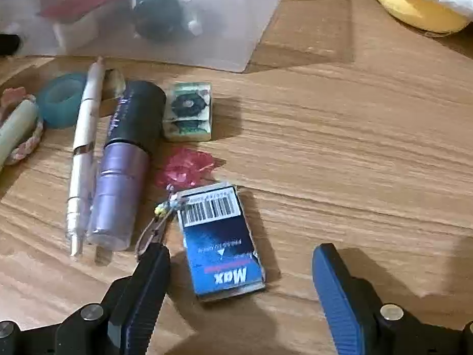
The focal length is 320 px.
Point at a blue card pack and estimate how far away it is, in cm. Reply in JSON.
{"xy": [223, 259], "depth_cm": 12.0}
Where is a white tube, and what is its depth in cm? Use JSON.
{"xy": [21, 120], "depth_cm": 16.5}
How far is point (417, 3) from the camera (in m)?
0.22
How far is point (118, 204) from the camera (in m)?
0.12
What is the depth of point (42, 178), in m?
0.16
